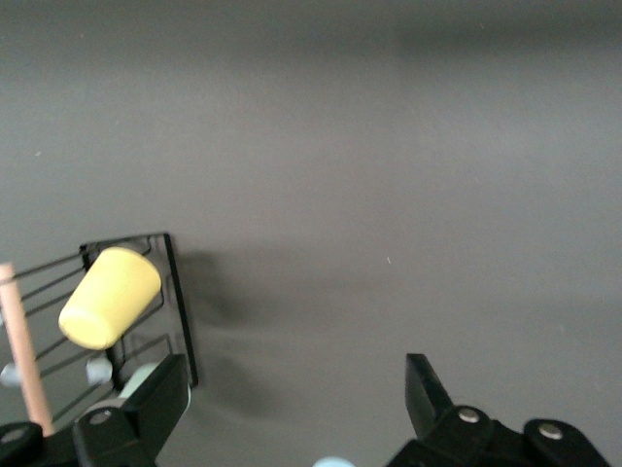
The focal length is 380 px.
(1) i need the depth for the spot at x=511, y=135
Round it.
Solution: roughly 41 cm
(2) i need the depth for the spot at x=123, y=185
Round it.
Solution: roughly 49 cm
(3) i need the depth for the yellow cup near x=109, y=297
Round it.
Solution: roughly 38 cm
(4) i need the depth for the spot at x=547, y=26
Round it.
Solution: roughly 38 cm
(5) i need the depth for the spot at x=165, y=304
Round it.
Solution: roughly 52 cm
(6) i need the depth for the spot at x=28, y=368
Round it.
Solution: roughly 36 cm
